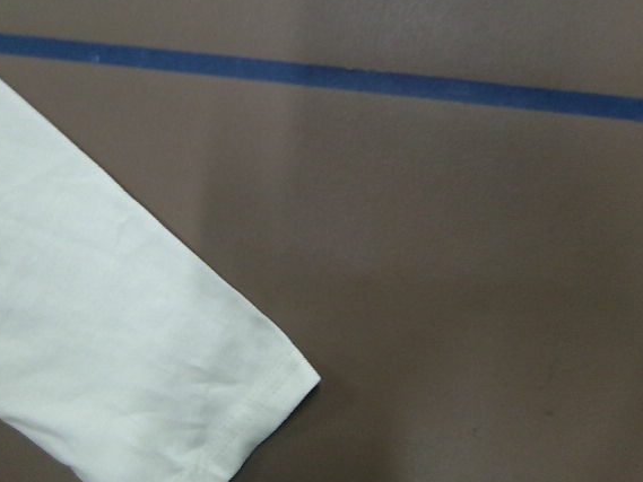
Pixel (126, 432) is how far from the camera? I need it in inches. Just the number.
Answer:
9.8
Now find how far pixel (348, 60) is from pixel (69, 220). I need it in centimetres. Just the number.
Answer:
15.1
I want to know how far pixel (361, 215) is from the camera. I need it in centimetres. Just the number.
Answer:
23.8
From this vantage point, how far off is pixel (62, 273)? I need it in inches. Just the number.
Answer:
9.9
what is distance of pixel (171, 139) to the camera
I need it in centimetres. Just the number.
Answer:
24.5
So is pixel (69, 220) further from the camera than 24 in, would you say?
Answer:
No.
